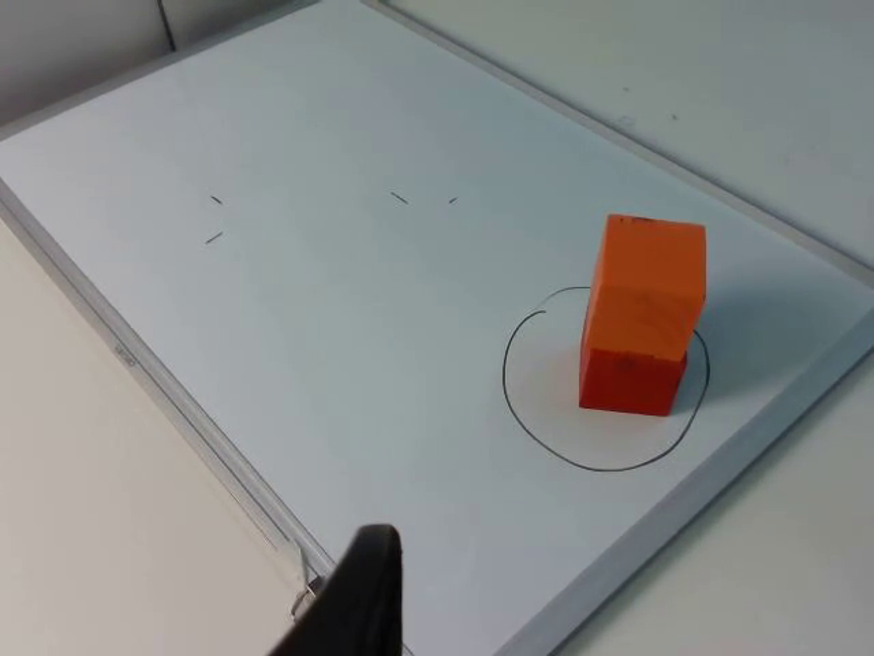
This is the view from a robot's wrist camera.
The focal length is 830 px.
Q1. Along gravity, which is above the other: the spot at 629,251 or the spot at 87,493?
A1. The spot at 629,251.

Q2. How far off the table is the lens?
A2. About 39.5 cm.

